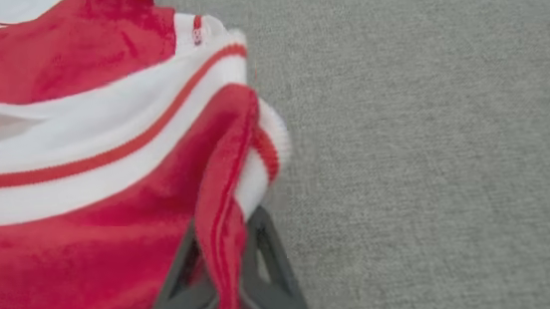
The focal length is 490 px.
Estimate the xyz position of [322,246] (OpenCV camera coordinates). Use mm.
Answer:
(13, 26, 140)

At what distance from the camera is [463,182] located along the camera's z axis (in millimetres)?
153

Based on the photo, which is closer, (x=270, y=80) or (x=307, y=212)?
(x=307, y=212)

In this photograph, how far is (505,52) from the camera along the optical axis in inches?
7.74

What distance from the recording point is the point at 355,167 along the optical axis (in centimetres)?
15.8

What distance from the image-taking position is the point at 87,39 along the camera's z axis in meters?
0.189

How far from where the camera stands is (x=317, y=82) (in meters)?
0.189

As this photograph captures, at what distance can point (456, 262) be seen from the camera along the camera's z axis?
5.34 inches

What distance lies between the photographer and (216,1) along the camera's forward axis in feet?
0.795

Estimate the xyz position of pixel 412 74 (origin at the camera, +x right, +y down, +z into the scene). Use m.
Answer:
(0.051, -0.030, 0.189)

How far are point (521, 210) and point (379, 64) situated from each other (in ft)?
0.249

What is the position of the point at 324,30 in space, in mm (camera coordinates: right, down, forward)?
(21, -53, 215)

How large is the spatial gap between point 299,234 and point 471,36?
118 mm

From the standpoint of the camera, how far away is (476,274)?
5.24 inches

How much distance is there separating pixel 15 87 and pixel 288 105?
0.335 ft

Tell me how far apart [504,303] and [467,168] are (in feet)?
0.141

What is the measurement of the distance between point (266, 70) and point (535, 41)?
0.105 m

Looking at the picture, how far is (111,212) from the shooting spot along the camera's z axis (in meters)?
0.117

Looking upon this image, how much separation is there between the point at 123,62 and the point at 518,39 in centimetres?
15.5
